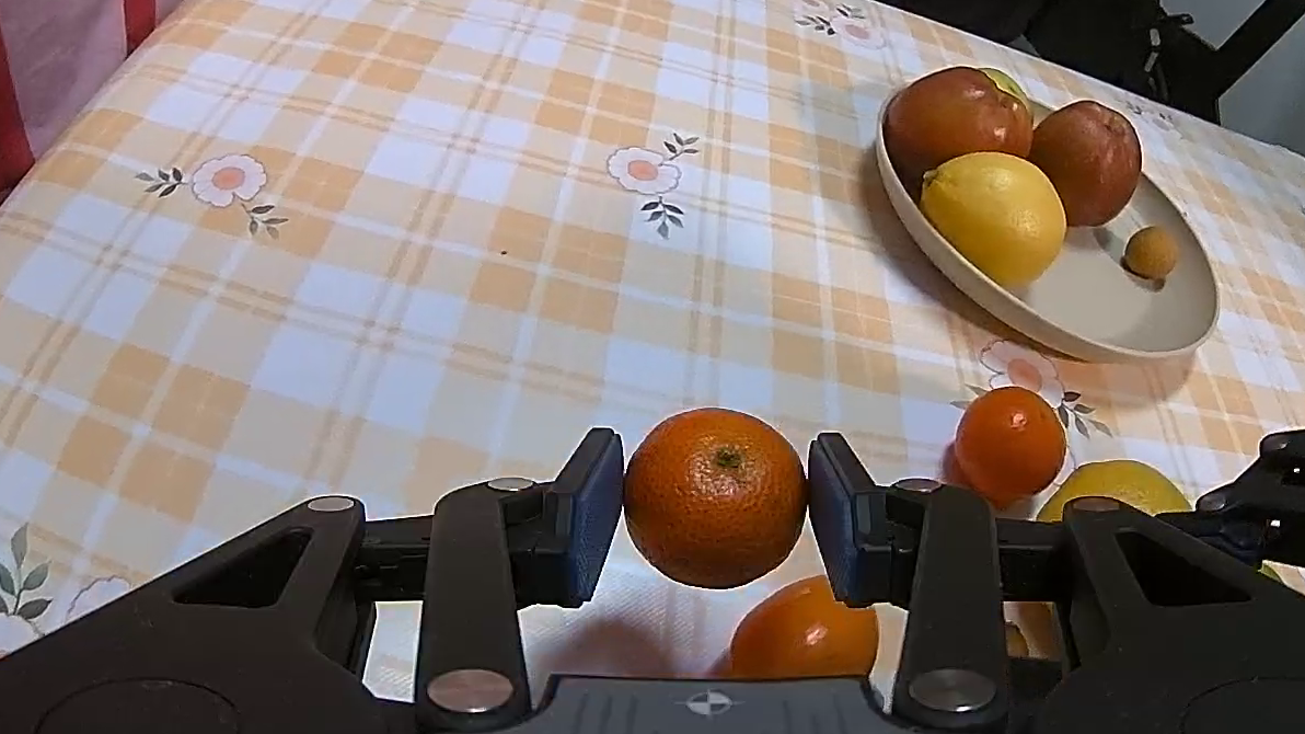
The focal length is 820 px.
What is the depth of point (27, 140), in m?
0.427
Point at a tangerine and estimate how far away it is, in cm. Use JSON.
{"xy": [715, 497], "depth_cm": 13.7}
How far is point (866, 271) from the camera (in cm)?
33.3
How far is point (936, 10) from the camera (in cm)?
150.3
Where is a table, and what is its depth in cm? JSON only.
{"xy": [401, 172], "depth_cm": 29.8}
